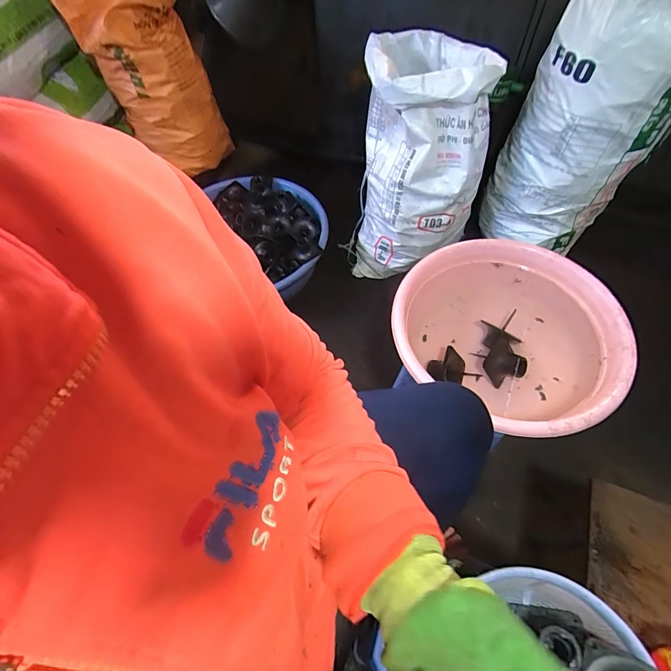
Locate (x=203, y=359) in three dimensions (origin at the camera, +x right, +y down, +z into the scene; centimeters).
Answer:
(-6.4, 1.2, 17.9)

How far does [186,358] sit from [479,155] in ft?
4.335

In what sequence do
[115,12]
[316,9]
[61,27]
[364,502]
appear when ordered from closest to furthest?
[364,502] < [115,12] < [61,27] < [316,9]

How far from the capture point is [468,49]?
3.873ft

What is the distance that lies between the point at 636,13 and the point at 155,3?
4.633ft

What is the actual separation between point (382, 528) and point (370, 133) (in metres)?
1.294

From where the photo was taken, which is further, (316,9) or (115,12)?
(316,9)

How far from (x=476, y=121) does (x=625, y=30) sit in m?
0.372

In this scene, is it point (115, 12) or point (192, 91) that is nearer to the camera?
point (115, 12)

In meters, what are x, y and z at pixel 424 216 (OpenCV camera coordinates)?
(0.305, -0.408, 1.275)

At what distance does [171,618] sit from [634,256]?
2109 millimetres

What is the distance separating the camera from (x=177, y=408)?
0.535 ft

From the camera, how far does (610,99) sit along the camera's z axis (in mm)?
1001

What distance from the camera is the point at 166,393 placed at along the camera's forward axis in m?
0.161

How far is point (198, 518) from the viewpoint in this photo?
17.2cm

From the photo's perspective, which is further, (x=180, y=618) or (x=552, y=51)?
(x=552, y=51)

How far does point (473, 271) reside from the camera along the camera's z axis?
862 millimetres

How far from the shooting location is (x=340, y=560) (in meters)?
0.249

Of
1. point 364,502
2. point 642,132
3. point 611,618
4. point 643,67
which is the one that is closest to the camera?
point 364,502

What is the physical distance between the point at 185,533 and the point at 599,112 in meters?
1.361

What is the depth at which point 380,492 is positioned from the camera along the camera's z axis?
0.264m

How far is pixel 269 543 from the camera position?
0.661 ft

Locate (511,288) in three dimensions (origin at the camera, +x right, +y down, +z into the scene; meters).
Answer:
(0.400, -0.107, 0.846)
